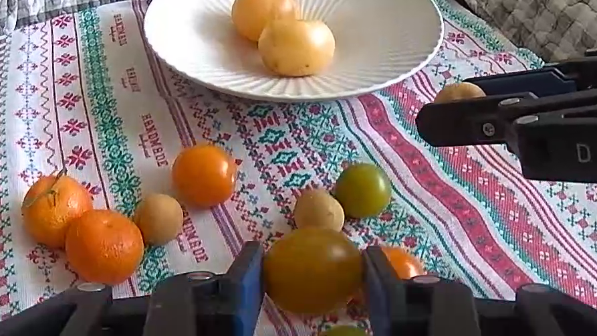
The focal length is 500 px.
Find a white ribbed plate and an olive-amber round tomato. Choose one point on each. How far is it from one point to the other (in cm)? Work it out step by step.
White ribbed plate: pixel (414, 31), depth ≈ 34.8 cm
Olive-amber round tomato: pixel (312, 270), depth ≈ 13.9 cm
Difference in the image plane ≈ 13.7 cm
Depth difference = 34.8 − 13.9 = 20.9 cm
Distance = √(difference in the image plane² + depth difference²) = √(13.7² + 20.9²) = 25.0 cm
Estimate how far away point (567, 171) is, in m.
0.126
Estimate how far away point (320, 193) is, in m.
0.252
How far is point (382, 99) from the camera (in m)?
0.327
